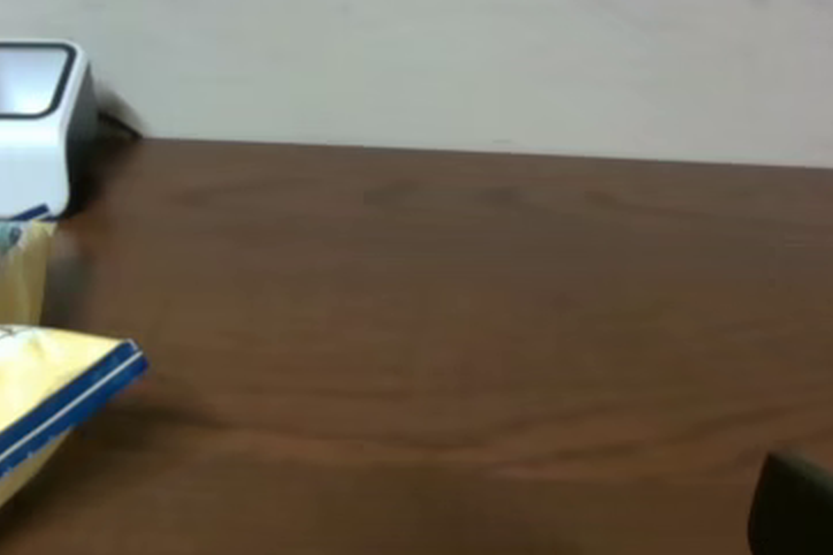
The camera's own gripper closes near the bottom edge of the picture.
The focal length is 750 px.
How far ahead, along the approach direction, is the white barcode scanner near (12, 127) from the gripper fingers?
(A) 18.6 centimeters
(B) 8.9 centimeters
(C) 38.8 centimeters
(C) 38.8 centimeters
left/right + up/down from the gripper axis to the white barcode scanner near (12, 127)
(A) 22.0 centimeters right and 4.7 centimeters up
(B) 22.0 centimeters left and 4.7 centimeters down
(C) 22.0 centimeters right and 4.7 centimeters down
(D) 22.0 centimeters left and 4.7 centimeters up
(B) 22.0 centimeters left and 4.7 centimeters down
